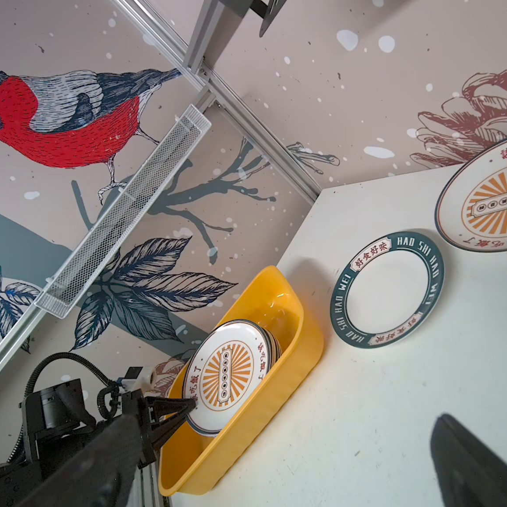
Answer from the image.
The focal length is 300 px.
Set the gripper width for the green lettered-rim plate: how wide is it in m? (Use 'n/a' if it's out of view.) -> 0.179
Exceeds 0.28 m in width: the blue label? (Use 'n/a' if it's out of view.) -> n/a
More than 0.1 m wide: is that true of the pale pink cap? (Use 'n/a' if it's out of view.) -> n/a
